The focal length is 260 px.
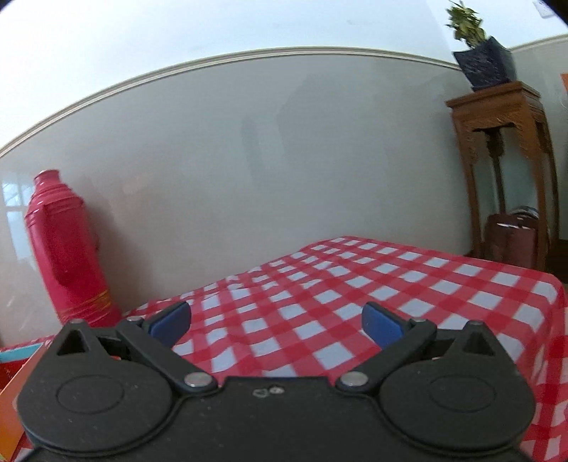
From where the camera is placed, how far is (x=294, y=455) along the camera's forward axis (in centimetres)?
3.5

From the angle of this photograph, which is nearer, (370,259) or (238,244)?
(370,259)

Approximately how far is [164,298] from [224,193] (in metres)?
0.290

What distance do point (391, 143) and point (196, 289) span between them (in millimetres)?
691

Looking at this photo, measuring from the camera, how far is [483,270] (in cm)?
27.1

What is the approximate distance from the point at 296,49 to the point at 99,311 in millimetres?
826

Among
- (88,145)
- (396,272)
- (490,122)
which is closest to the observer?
(396,272)

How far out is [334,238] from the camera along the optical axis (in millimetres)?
693

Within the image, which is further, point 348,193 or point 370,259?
point 348,193

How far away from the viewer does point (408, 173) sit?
74.8 centimetres

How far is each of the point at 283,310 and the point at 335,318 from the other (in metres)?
0.089

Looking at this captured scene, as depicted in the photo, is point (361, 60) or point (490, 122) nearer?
point (490, 122)

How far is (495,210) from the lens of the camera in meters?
0.888

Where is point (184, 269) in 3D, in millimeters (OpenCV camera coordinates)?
(-221, 68, 594)

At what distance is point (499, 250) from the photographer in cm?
63.1

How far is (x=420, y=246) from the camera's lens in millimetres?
785

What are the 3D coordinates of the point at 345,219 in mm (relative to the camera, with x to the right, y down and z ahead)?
(182, -59, 697)

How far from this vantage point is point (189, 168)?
1.893ft

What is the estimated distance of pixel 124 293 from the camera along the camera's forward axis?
21.86 inches

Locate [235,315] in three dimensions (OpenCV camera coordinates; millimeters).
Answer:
(-65, 115, 393)

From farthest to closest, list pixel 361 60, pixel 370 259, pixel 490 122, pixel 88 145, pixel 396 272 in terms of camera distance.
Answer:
pixel 361 60 > pixel 490 122 > pixel 88 145 > pixel 370 259 > pixel 396 272

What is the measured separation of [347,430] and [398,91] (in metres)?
0.953

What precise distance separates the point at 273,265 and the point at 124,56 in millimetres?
707
